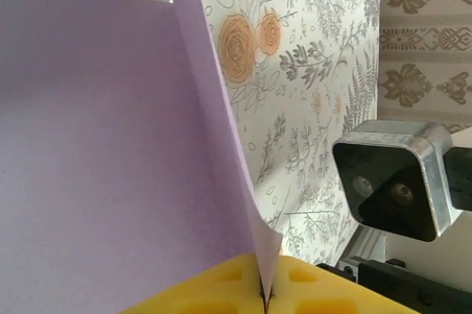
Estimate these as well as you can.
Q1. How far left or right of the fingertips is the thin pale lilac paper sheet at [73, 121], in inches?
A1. Roughly 2.5 in left.

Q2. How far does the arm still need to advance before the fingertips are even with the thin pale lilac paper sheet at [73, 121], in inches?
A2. 2.2 in more.

